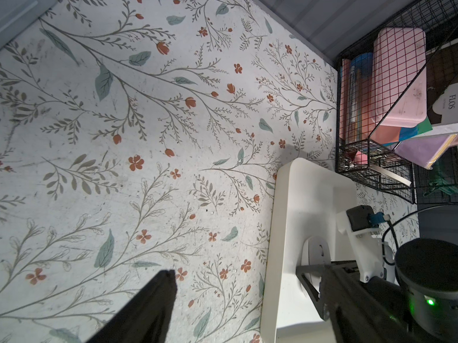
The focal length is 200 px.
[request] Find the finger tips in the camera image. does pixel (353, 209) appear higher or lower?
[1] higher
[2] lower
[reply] 1
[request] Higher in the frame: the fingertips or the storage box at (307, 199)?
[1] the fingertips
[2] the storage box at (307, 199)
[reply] 2
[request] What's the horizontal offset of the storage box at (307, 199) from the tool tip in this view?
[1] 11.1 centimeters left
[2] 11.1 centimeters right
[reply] 2
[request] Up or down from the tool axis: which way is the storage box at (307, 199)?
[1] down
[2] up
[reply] 1
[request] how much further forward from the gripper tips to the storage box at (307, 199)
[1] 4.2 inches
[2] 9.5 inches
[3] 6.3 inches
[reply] 2
